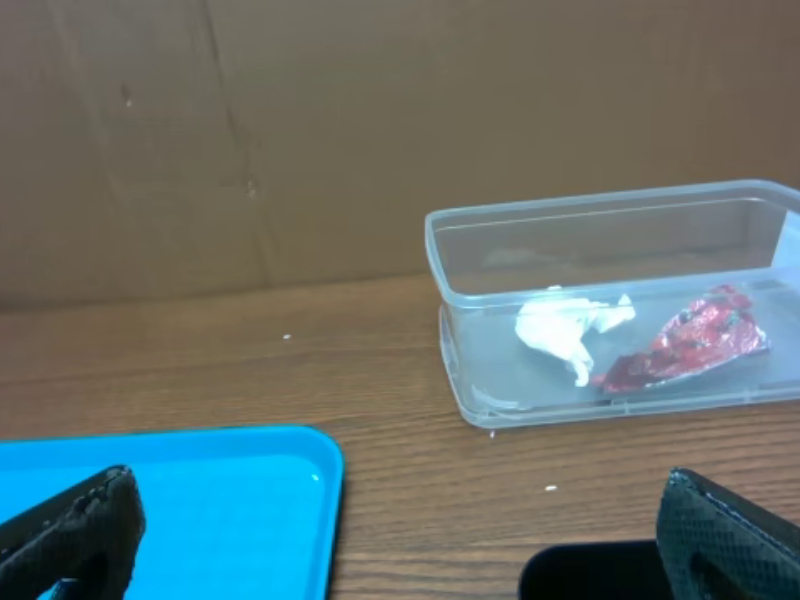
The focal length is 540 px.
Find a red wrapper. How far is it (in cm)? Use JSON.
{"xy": [710, 334], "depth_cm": 37.0}
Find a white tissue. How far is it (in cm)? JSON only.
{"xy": [555, 322], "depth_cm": 34.4}
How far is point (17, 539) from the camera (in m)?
0.066
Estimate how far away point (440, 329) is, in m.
0.507
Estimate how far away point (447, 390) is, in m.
0.428
